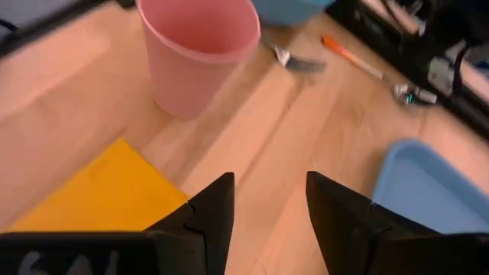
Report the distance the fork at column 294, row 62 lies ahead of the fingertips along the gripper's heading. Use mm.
246
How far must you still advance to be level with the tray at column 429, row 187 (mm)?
188
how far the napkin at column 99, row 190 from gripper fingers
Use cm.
14.3
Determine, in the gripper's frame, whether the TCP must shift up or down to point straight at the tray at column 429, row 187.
down
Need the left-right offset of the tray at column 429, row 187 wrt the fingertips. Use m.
0.234 right
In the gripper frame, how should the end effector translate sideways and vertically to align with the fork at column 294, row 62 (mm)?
54 right; 36 up
